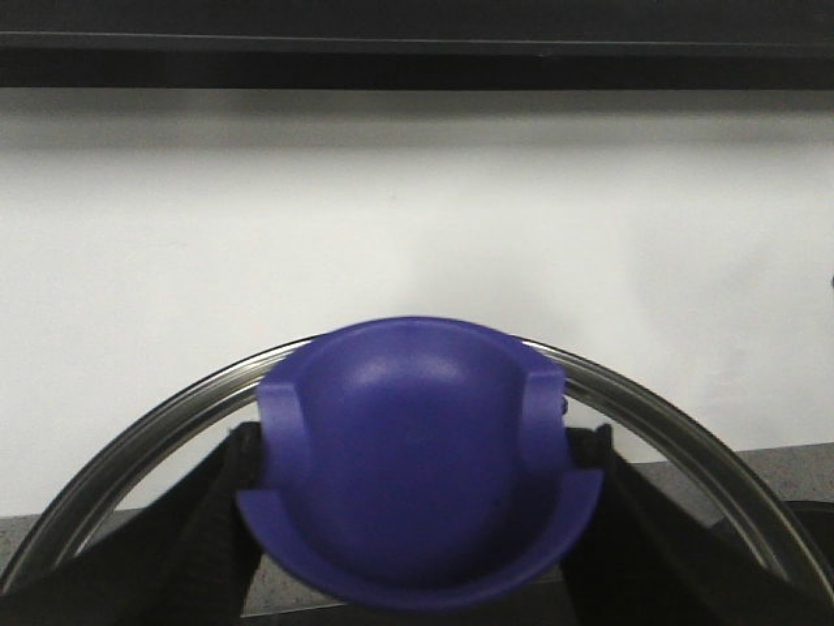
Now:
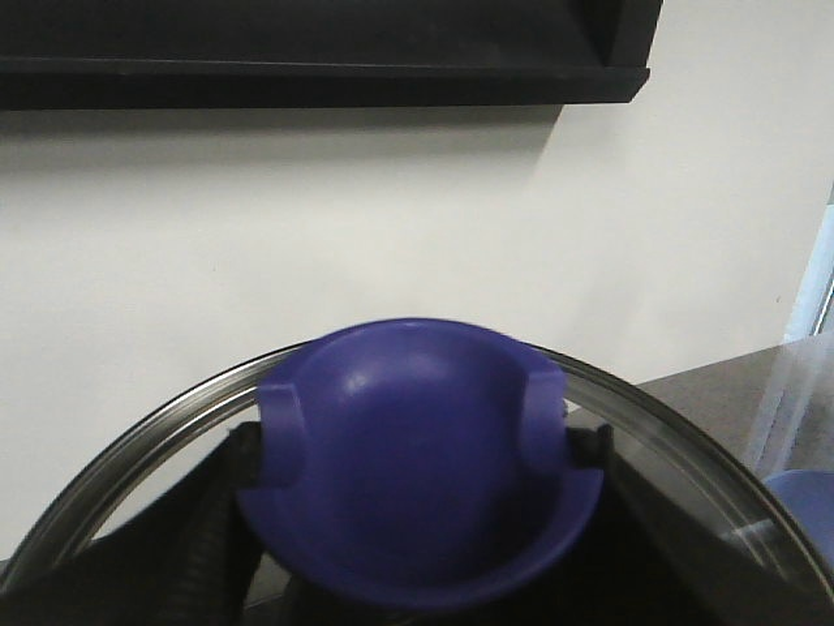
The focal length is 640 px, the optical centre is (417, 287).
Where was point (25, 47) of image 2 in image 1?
[462, 33]
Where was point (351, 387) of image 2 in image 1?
moved
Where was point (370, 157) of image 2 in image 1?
[722, 144]
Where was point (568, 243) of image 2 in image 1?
out of view
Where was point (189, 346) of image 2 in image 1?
[513, 322]
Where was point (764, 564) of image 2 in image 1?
on the gripper
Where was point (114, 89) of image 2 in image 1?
[526, 72]
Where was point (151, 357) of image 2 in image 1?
hidden
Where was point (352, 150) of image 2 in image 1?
[704, 137]
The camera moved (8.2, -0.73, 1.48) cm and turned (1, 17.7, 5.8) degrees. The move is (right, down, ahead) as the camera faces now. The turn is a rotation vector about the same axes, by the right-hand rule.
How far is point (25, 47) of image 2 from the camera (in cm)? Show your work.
Match in image 1: (462, 33)
Lens distortion: small
With the camera's turn undone = (462, 33) rotated by (-1, -17.7, -5.8) degrees = (235, 45)
Parallax in x = 235 - 25 = 210 px
Pixels from centre = 235 - 417 = -182 px
Depth = (focal length * move right - pixels from centre * move ahead) / parallax = (640 * 8.2 - (-182) * 1.48) / 210 = (5248 - (-269.36)) / 210 = 5517.36 / 210 = 26.3 cm
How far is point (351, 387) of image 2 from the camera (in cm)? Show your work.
Match in image 1: it moved, so can't triangulate
Depth by eye: about 12.3 cm
